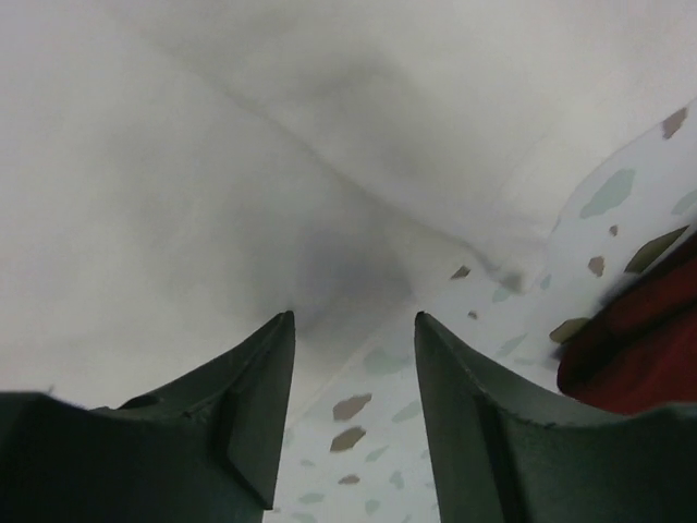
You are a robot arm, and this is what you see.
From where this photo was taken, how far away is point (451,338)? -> 11.6 cm
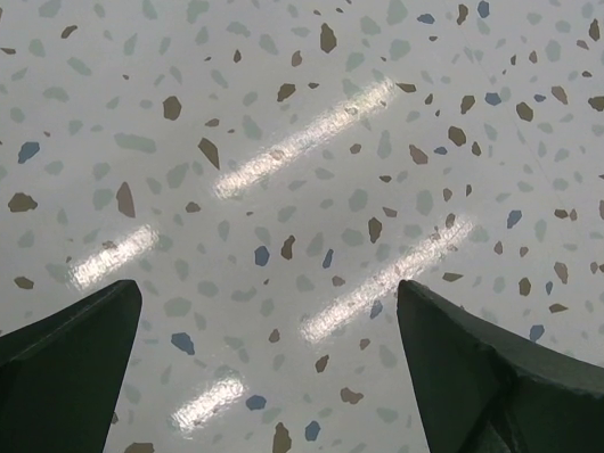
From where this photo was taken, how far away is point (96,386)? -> 11.4 cm
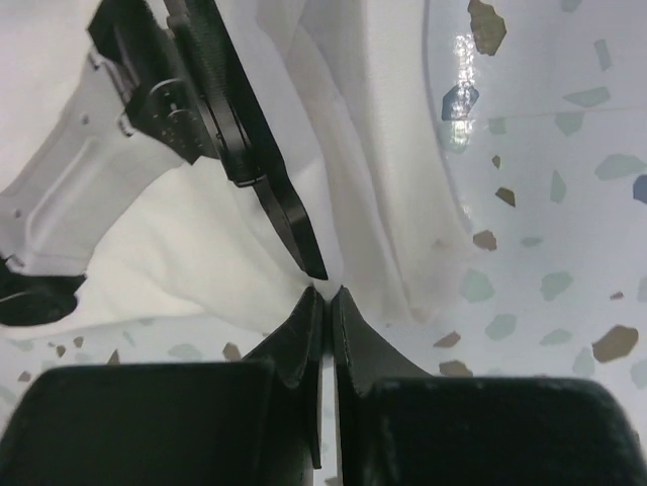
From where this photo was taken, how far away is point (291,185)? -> 11.8 cm
